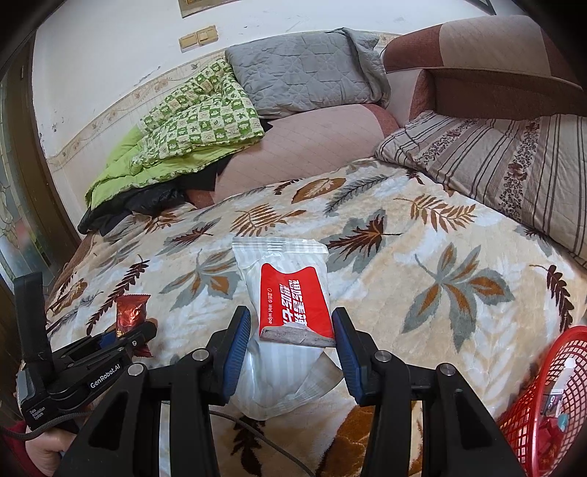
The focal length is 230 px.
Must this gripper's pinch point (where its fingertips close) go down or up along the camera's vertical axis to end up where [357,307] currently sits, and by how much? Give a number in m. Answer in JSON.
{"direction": "down", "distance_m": 0.022}

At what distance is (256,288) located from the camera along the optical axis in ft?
0.428

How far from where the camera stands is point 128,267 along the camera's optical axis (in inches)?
16.78

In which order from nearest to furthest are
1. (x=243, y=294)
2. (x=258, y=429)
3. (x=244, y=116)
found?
1. (x=258, y=429)
2. (x=243, y=294)
3. (x=244, y=116)

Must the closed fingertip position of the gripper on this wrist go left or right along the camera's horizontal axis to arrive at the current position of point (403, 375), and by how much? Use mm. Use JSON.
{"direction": "right", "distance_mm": 40}

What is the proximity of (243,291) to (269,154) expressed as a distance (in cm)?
49.8

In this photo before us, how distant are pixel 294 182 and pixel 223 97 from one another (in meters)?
0.402

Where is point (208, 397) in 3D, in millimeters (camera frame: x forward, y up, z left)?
(63, -49, 28)

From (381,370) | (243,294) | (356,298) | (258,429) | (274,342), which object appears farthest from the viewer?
(243,294)

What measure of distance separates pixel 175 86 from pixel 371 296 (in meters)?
1.058

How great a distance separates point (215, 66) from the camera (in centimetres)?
61.5

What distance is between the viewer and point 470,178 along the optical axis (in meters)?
0.357

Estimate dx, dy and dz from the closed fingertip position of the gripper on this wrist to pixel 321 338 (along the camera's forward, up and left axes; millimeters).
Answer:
(-20, -7, -16)

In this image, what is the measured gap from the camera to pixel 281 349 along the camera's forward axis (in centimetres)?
11.3

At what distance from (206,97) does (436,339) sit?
3.209 ft

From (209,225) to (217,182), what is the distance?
0.228 metres

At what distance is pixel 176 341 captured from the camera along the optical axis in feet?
0.802

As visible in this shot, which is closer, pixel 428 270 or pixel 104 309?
pixel 428 270

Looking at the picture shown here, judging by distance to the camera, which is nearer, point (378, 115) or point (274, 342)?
point (274, 342)

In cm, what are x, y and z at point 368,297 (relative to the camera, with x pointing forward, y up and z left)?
(24.2, -4.9, -9.0)

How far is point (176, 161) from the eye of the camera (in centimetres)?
60.8

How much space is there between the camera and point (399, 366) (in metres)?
0.070

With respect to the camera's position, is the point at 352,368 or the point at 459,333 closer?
the point at 352,368

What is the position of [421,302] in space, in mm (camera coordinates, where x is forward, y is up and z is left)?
(214, -54, -145)

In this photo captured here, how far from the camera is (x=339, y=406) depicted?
0.154 metres

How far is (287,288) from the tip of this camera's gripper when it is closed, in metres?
0.017

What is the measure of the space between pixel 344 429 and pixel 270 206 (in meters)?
0.464
